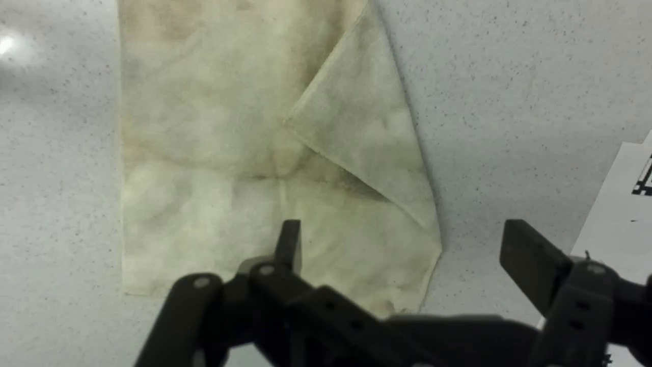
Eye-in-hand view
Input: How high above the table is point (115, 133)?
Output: approximately 0 millimetres
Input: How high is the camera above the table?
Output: approximately 293 millimetres
